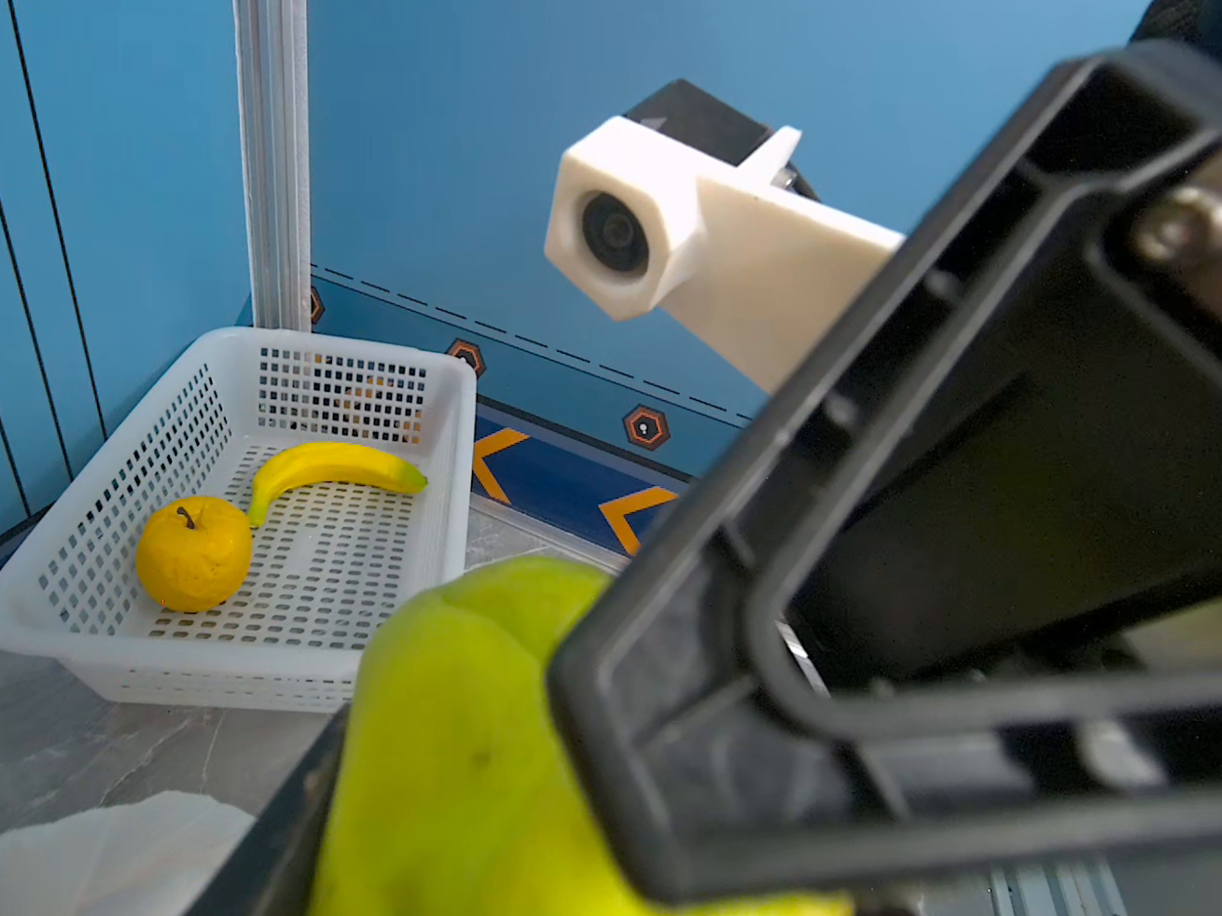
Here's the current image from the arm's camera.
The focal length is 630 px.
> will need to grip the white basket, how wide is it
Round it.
Roughly 0.27 metres.
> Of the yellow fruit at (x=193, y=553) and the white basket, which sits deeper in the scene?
The white basket.
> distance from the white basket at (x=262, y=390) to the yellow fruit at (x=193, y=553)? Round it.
Roughly 0.22 metres.
